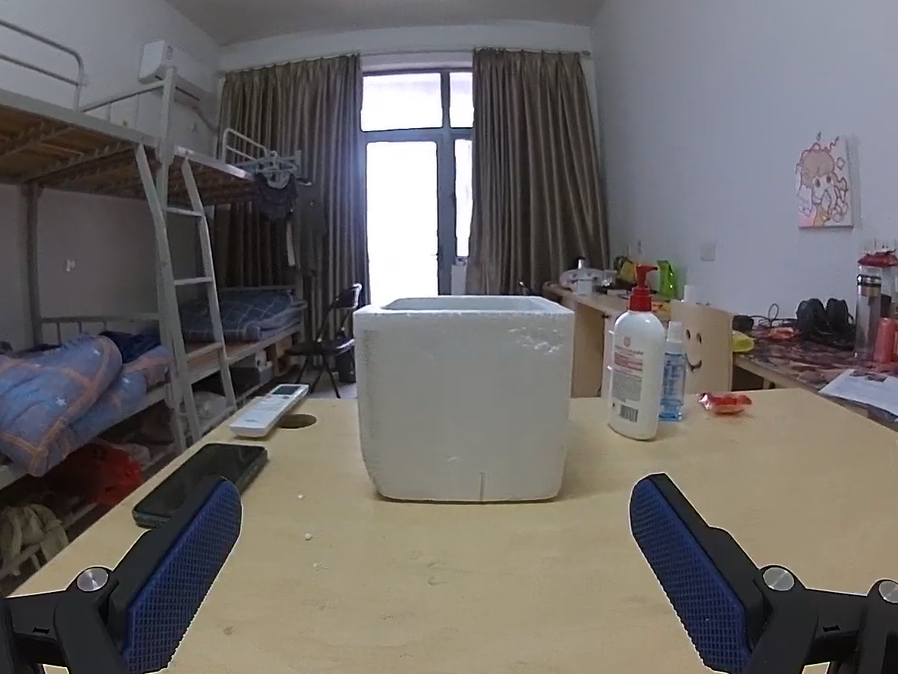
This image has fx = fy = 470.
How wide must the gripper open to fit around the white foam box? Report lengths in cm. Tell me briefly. Around 16.9 centimeters across.
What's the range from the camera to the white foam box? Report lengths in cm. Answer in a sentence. It's 36.5 centimeters away.
